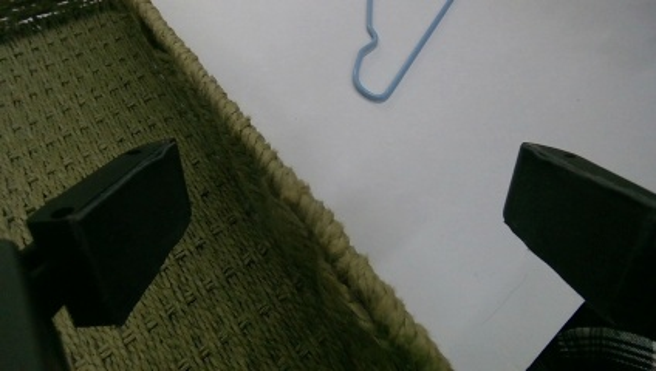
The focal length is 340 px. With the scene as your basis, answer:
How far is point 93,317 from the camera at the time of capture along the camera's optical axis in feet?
0.198

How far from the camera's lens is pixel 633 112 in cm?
26.9

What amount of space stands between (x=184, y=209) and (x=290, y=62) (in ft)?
0.717

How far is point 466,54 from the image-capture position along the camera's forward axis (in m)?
0.293

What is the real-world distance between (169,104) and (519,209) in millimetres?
238

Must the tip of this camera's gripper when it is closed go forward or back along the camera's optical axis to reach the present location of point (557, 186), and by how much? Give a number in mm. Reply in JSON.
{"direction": "back", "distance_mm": 33}

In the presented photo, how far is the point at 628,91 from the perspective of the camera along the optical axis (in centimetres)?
28.0

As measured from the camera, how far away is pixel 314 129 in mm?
242

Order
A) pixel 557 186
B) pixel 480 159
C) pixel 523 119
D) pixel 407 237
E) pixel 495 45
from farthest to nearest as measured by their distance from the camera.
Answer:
pixel 495 45 → pixel 523 119 → pixel 480 159 → pixel 407 237 → pixel 557 186

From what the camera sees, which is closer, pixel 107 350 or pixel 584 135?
pixel 107 350

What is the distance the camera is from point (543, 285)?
0.192 meters

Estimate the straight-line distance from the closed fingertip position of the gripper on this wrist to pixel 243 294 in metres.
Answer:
0.107

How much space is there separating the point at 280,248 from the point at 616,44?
362 mm

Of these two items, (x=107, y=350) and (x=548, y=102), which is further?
(x=548, y=102)

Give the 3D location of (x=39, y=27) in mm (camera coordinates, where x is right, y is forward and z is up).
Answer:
(-240, 278, 132)

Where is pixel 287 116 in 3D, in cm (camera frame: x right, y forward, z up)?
(-3.0, 24.6, 5.1)

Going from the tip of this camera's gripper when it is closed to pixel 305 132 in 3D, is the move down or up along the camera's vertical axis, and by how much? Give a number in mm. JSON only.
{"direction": "up", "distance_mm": 34}

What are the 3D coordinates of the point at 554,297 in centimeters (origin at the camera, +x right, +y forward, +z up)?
(12.9, 18.9, -6.4)

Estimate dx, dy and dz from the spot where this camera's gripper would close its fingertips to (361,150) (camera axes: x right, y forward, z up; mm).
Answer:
(18, 126, 20)

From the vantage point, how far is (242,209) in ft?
0.669

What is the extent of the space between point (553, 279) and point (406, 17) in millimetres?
252

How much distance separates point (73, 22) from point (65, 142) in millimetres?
133

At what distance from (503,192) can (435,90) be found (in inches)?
3.86

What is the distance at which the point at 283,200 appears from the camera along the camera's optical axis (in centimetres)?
7.6

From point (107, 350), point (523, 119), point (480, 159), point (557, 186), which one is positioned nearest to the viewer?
point (557, 186)

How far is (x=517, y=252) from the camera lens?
0.202 metres

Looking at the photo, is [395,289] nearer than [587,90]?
Yes
